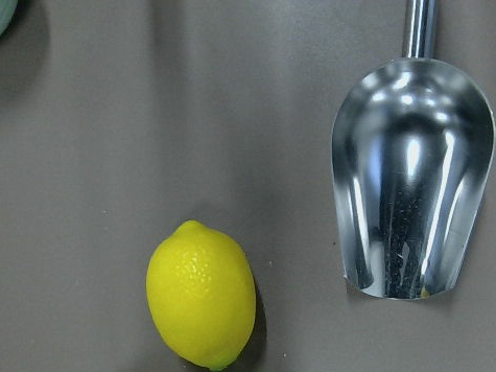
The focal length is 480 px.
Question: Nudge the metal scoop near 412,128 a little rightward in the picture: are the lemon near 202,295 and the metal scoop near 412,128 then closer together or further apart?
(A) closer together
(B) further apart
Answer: B

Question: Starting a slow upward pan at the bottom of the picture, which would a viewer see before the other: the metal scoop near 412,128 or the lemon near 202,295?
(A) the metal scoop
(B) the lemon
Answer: B

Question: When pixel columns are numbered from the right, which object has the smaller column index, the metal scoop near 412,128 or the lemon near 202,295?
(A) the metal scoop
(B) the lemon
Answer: A

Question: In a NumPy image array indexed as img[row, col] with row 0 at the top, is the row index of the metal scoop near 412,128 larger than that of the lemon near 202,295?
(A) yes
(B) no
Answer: B

